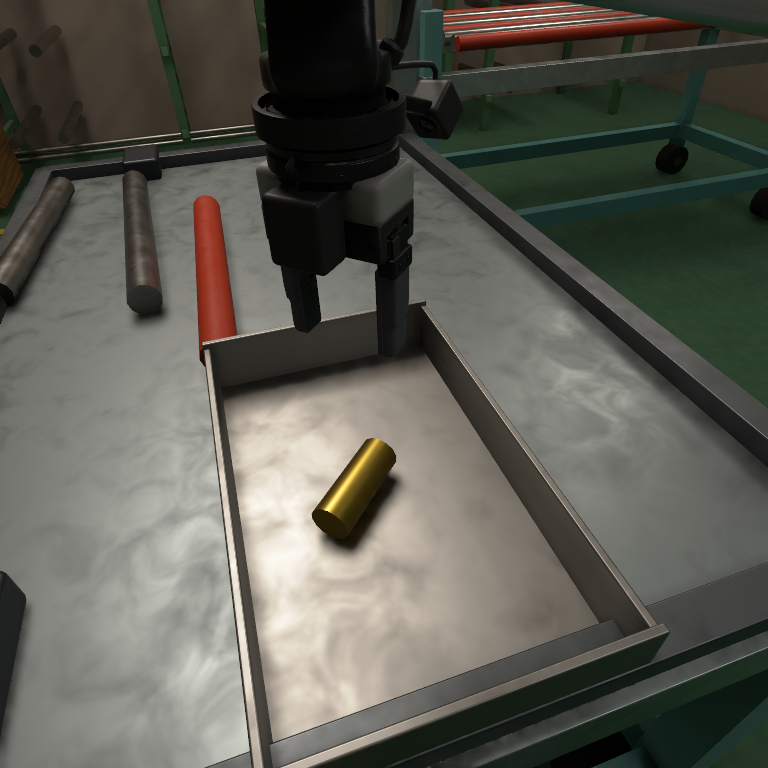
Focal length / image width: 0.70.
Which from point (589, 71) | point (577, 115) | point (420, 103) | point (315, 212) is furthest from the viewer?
point (577, 115)

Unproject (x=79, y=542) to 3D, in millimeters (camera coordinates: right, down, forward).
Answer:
(-297, 155, 531)

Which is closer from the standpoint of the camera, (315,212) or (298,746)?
(315,212)

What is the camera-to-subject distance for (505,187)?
3.55 metres

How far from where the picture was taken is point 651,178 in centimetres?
360.2

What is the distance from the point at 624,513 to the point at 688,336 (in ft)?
6.60

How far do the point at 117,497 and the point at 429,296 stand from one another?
52.5 cm

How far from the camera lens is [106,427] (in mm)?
654

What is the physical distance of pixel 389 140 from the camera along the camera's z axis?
0.24 metres

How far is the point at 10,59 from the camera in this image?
4.07 m

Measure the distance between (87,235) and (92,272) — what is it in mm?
170

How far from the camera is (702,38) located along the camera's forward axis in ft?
10.55

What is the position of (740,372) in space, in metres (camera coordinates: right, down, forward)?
(1.350, -0.044, 2.058)

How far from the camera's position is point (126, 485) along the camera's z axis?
22.99 inches

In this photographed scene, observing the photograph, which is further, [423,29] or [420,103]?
[423,29]

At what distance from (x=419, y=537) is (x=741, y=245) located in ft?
10.13

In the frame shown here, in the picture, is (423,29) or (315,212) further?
(423,29)

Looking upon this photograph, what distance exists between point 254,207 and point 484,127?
3.92 metres

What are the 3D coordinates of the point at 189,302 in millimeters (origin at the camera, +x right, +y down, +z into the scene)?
(-311, -130, 869)

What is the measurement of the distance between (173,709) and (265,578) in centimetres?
11.7

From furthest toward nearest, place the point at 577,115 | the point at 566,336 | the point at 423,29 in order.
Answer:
the point at 577,115
the point at 423,29
the point at 566,336

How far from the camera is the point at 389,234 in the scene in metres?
0.27

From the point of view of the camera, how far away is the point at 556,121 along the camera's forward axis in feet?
15.35
